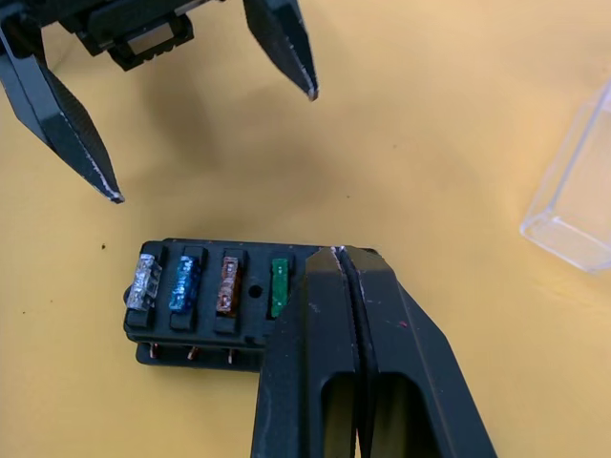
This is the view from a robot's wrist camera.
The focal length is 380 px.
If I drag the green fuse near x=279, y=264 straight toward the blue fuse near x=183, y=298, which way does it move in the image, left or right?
left
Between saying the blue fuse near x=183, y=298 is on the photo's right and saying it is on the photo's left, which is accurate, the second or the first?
the second
